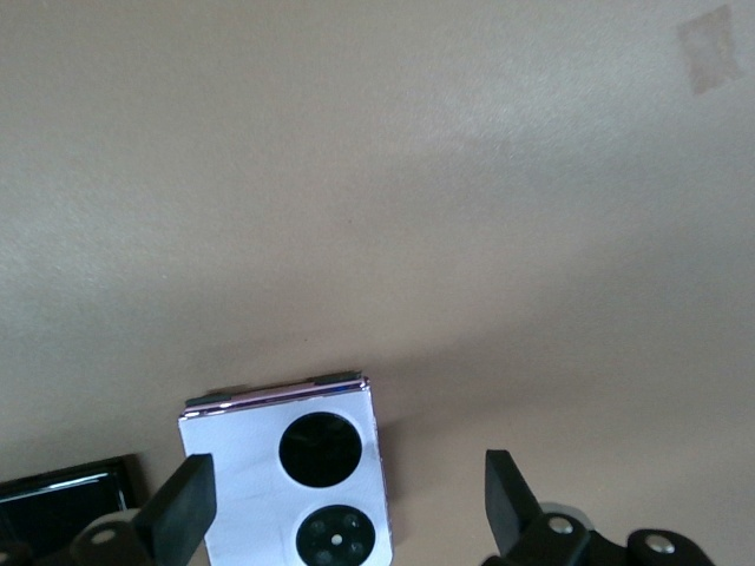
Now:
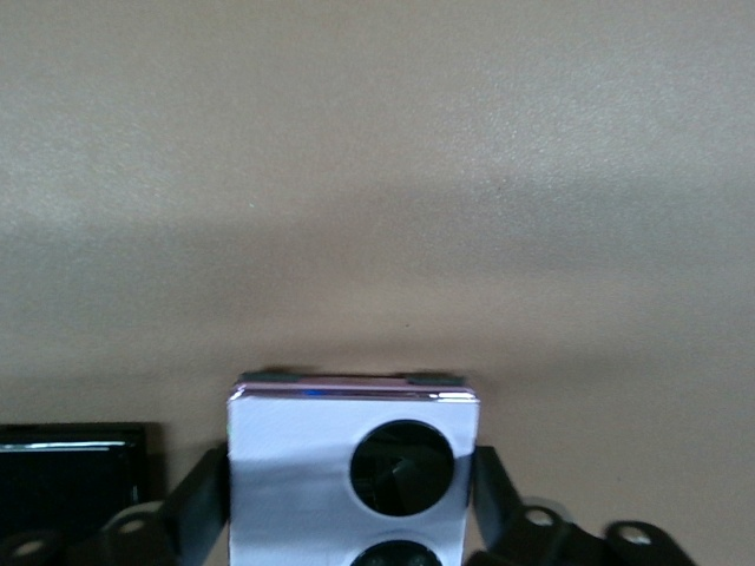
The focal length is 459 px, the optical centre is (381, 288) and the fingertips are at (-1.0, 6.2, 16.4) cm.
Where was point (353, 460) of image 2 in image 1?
[281, 451]
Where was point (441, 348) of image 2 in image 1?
[339, 352]
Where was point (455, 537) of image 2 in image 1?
[376, 495]
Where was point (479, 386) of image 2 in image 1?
[377, 376]
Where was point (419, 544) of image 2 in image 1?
[347, 505]
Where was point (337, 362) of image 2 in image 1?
[261, 378]
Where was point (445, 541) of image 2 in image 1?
[368, 500]
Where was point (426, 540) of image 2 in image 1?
[352, 502]
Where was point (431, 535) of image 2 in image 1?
[356, 498]
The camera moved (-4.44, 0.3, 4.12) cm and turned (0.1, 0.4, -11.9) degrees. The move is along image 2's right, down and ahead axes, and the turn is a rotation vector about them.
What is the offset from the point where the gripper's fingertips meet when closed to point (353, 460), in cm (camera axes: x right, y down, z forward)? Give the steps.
In image 1: (281, 451)
Lens distortion: small
Without the rotation = (281, 451) rotated by (-0.1, -0.4, 11.9) degrees = (246, 428)
Disparity in x = 246 - 353 = -107 px
Pixels from centre = 246 - 381 = -135 px
Depth = (focal length · move right - pixels from centre · move ahead) / disparity = (459 · (-4.44) - (-135) · 4.12) / (-107) = (-2037.96 - (-556.2)) / (-107) = -1481.76 / (-107) = 13.8 cm
Right of the camera = (x - centre x) · depth / focal length = (353 - 381) · 13.8 / 459 = -0.8 cm
Down from the camera = (y - centre y) · depth / focal length = (460 - 288) · 13.8 / 459 = 5.2 cm
From the fingertips = (right, down, depth) - fingertips = (-0.8, 5.2, 13.8) - (-1.0, 6.2, 16.4) = (0.2, -1.0, -2.6) cm
Between the fingers? maybe
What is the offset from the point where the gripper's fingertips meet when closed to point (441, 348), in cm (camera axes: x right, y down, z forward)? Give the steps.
In image 1: (339, 352)
Lens distortion: small
Without the rotation = (339, 352) rotated by (-0.1, -0.4, 11.9) degrees = (323, 342)
Disparity in x = 323 - 441 = -118 px
Pixels from centre = 323 - 381 = -58 px
Depth = (focal length · move right - pixels from centre · move ahead) / disparity = (459 · (-4.44) - (-58) · 4.12) / (-118) = (-2037.96 - (-238.96)) / (-118) = -1799 / (-118) = 15.2 cm
Right of the camera = (x - centre x) · depth / focal length = (441 - 381) · 15.2 / 459 = 2.0 cm
Down from the camera = (y - centre y) · depth / focal length = (348 - 288) · 15.2 / 459 = 2.0 cm
From the fingertips = (right, down, depth) - fingertips = (2.0, 2.0, 15.2) - (-1.0, 6.2, 16.4) = (3.0, -4.2, -1.2) cm
Between the fingers? no
